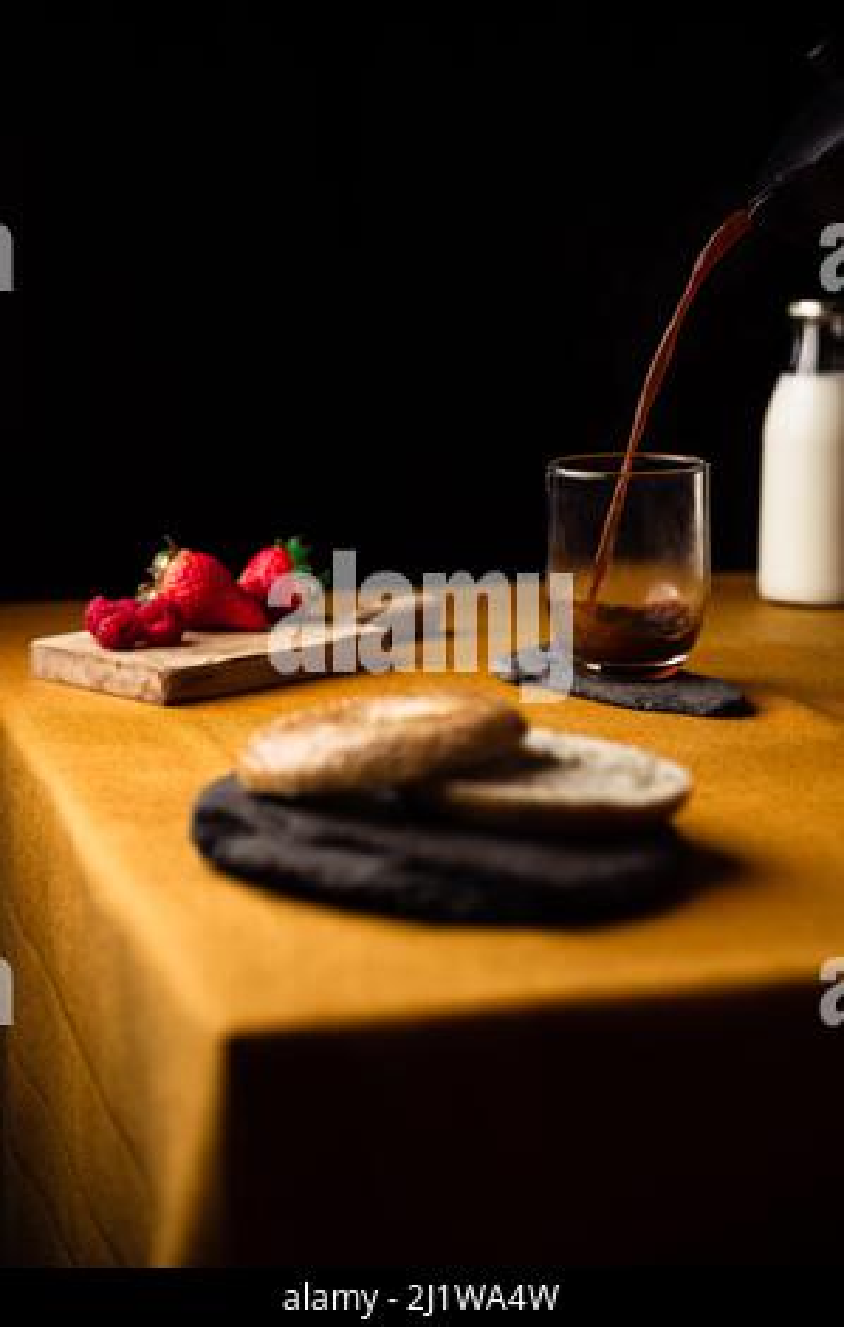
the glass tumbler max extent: 0.1 meters
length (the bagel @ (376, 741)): 0.1 meters
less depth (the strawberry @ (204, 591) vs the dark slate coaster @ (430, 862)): the dark slate coaster
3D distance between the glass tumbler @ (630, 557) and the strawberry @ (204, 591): 0.2 meters
